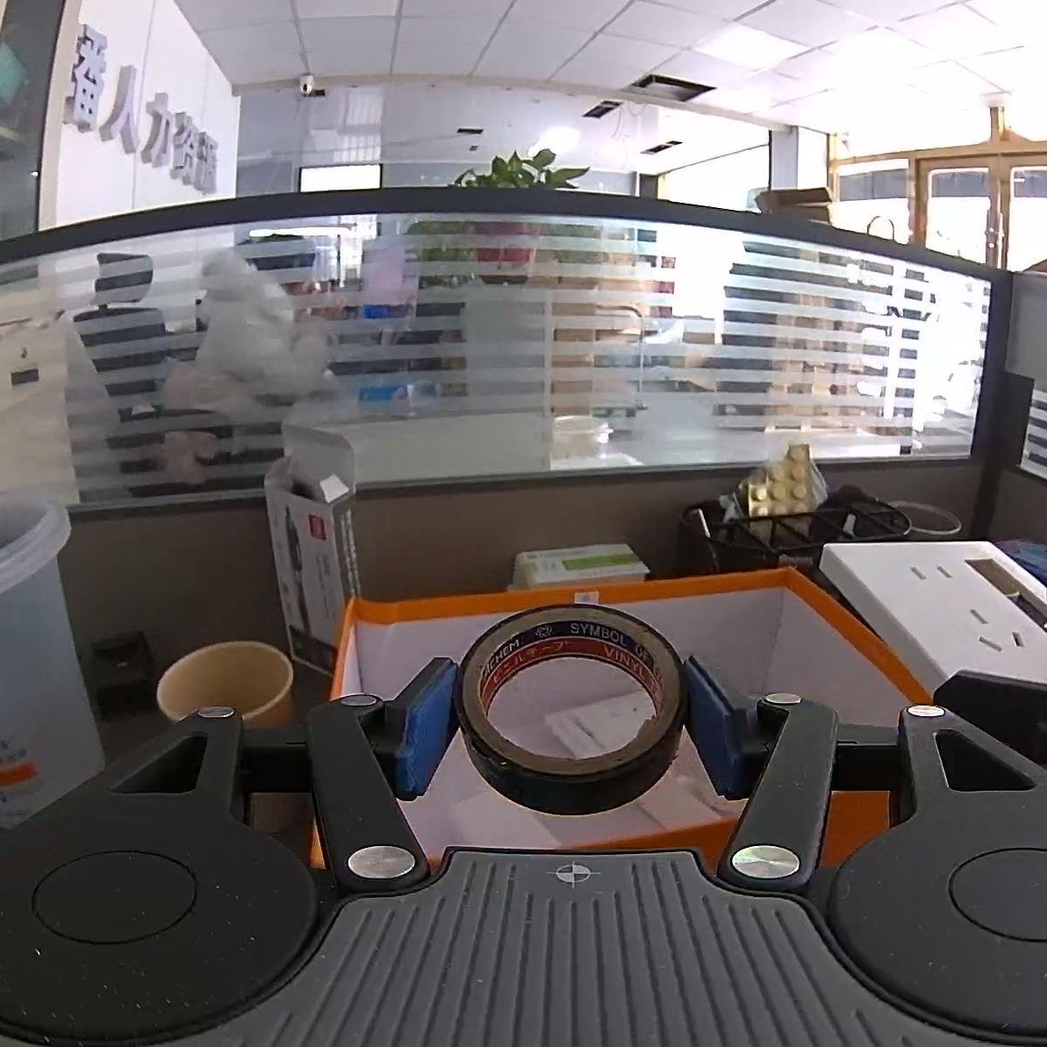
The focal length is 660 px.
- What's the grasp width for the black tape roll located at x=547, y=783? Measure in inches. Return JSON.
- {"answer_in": 2}
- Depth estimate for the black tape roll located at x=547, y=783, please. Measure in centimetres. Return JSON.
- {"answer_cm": 12}
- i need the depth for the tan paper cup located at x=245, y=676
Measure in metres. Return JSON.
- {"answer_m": 0.33}
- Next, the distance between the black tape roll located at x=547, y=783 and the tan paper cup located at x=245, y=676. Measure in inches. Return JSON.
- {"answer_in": 11}
